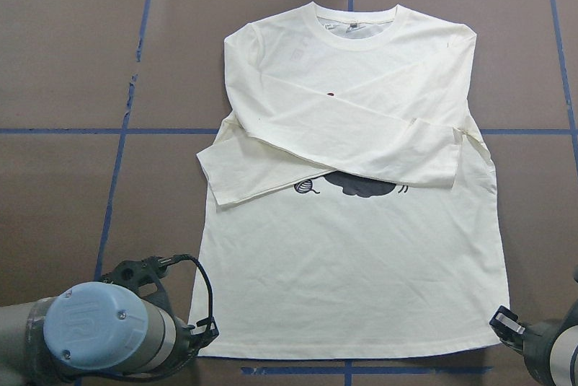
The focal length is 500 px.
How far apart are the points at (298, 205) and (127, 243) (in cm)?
28.3
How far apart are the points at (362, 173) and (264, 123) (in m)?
0.194
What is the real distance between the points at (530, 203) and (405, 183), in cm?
21.4
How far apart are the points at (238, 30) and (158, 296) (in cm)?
56.6
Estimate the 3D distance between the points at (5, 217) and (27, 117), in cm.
18.7
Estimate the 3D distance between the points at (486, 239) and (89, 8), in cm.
86.9
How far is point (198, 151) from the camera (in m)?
0.881
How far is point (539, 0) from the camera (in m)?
1.010
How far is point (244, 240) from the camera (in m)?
0.823
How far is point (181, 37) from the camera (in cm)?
96.9
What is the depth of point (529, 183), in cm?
86.6
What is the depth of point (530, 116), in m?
0.914
